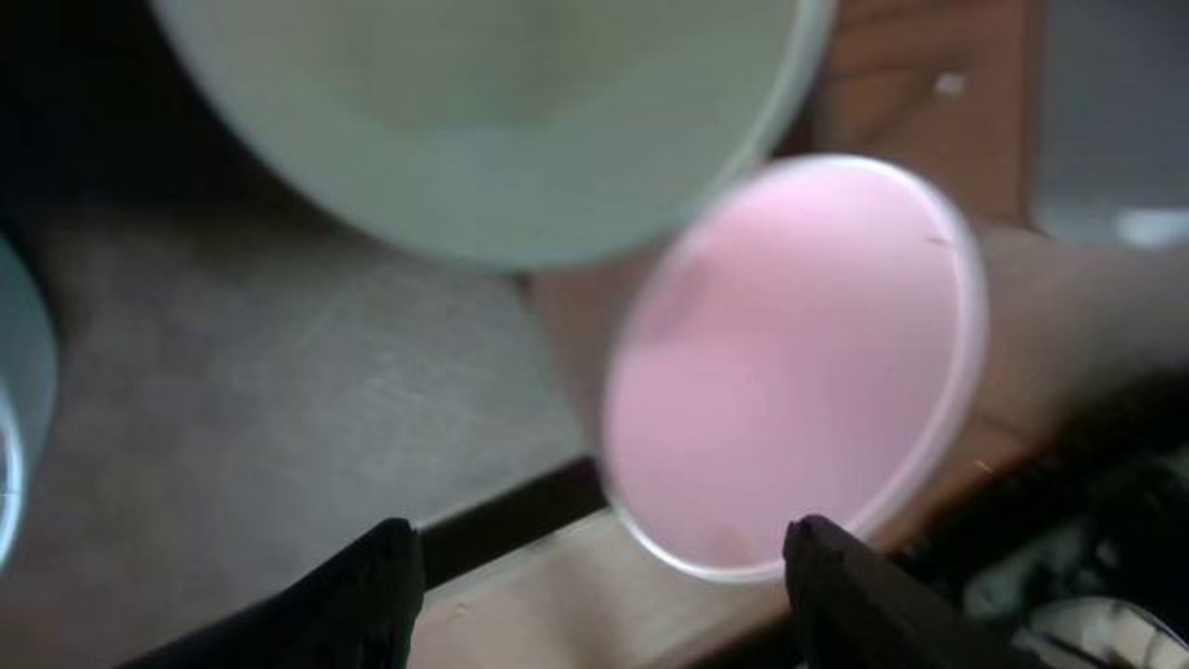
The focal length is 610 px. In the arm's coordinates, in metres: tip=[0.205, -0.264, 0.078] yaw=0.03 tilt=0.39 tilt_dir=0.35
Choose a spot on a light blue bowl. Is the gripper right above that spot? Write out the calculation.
Light blue bowl: at (26, 335)
Spot straight below the gripper: (483, 356)
Gap right in the image ≈ -0.094 m
Gap up in the image ≈ 0.022 m
Image right, in the arm's axes = (cos(yaw), sin(yaw)) = (cos(0.03), sin(0.03)) = (1.000, 0.030)
Image up, in the arm's axes = (-sin(yaw), cos(yaw)) = (-0.030, 1.000)
Move = gap right × image right + gap up × image up = -0.094 × (1.000, 0.030) + 0.022 × (-0.030, 1.000) = (-0.095, 0.019) m
Goal = tip + move = (0.205, -0.264) + (-0.095, 0.019) = (0.110, -0.245) m
Length of the move = √((-0.095)² + 0.019²) = 0.097 m
Lined up (within 0.02 m)? 0.097 ≥ 0.02, so no
